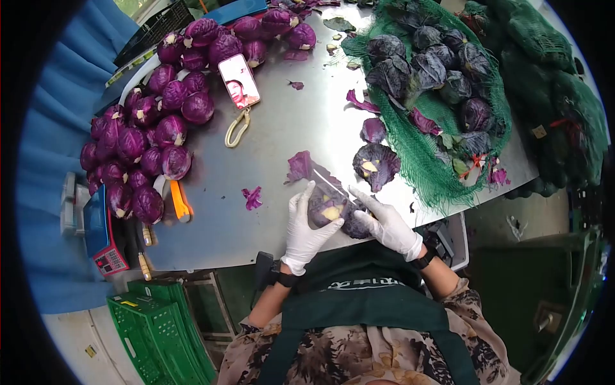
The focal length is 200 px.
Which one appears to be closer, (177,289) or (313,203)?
(313,203)

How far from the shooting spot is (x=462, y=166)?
42.4 centimetres

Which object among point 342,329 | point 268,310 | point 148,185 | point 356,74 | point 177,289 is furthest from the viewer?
point 177,289

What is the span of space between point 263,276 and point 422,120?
531mm

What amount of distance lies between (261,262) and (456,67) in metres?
0.75

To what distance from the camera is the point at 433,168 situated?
415 mm

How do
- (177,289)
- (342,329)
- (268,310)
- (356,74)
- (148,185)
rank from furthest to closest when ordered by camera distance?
(177,289) → (356,74) → (148,185) → (268,310) → (342,329)

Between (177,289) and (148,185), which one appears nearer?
(148,185)

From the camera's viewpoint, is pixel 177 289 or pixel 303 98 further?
pixel 177 289

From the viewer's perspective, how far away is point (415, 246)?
1.011 ft

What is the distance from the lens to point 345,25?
51.6cm

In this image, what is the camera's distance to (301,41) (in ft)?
1.50

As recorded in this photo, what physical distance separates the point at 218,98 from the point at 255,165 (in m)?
0.29

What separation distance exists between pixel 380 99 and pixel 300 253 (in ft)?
1.34

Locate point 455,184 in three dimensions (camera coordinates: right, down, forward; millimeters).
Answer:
(344, -23, 401)

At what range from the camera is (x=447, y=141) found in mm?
428

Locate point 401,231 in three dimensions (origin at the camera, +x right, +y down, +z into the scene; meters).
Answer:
(0.145, 0.064, 0.311)

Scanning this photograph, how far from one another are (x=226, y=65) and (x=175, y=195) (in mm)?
376

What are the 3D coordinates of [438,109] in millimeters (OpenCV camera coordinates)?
(351, -244, 452)

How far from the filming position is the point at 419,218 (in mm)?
430

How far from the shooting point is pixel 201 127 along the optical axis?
0.49 meters

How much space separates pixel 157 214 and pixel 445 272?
0.68 meters

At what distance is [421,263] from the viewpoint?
12.06 inches
